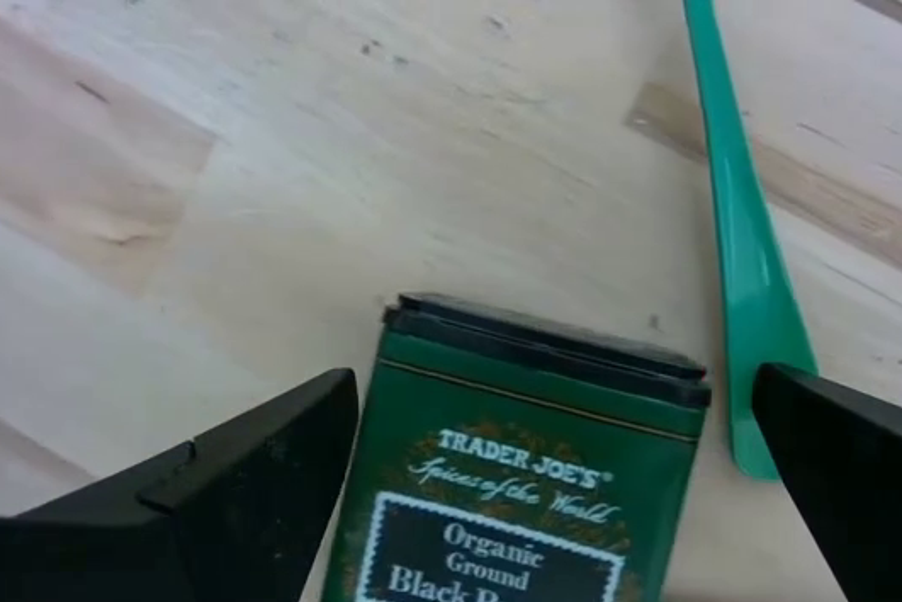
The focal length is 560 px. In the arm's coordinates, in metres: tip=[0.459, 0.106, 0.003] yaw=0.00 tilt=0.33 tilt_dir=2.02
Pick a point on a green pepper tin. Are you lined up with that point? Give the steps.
Green pepper tin: at (513, 468)
Going straight down, the gripper lands at: (572, 398)
Gap right in the picture ≈ -0.009 m
Gap up in the picture ≈ -0.007 m
Picture right, in the arm's axes = (cos(yaw), sin(yaw)) = (cos(0.00), sin(0.00)) = (1.000, 0.000)
Picture up, in the arm's axes = (-sin(yaw), cos(yaw)) = (0.000, 1.000)
Move = gap right × picture right + gap up × picture up = -0.009 × (1.000, 0.000) + (-0.007) × (0.000, 1.000) = (-0.009, -0.007) m
New position = tip + move = (0.459, 0.106) + (-0.009, -0.007) = (0.450, 0.099) m
Length of the move = √((-0.009)² + (-0.007)²) = 0.011 m
Lined up (within 0.02 m)? 0.011 < 0.02, so yes
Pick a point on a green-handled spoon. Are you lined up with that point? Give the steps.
Green-handled spoon: at (744, 306)
Going straight down, the gripper lands at: (572, 398)
Gap right in the picture ≈ 0.034 m
Gap up in the picture ≈ 0.018 m
Picture right, in the arm's axes = (cos(yaw), sin(yaw)) = (cos(0.00), sin(0.00)) = (1.000, 0.000)
Picture up, in the arm's axes = (-sin(yaw), cos(yaw)) = (0.000, 1.000)
Move = gap right × picture right + gap up × picture up = 0.034 × (1.000, 0.000) + 0.018 × (0.000, 1.000) = (0.034, 0.018) m
New position = tip + move = (0.459, 0.106) + (0.034, 0.018) = (0.493, 0.124) m
Length of the move = √(0.034² + 0.018²) = 0.038 m
Lined up (within 0.02 m)? 0.038 ≥ 0.02, so no
